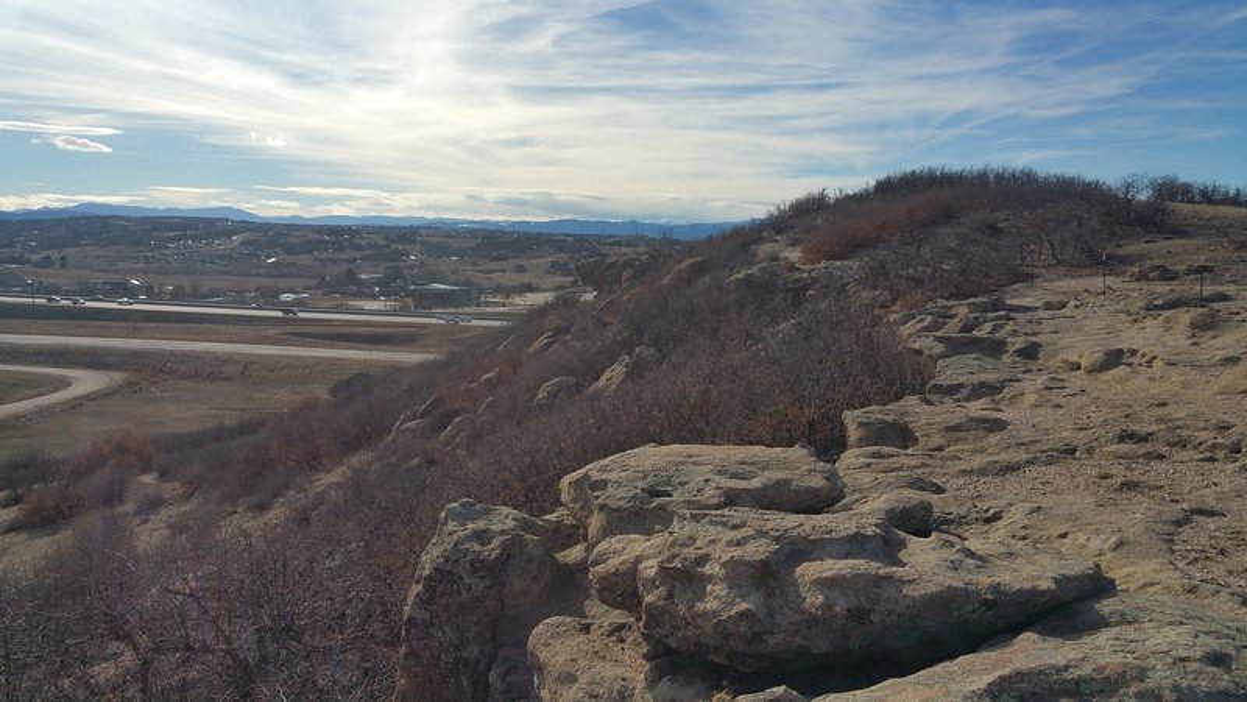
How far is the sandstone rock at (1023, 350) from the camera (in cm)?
922.7
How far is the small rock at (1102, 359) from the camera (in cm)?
824.2
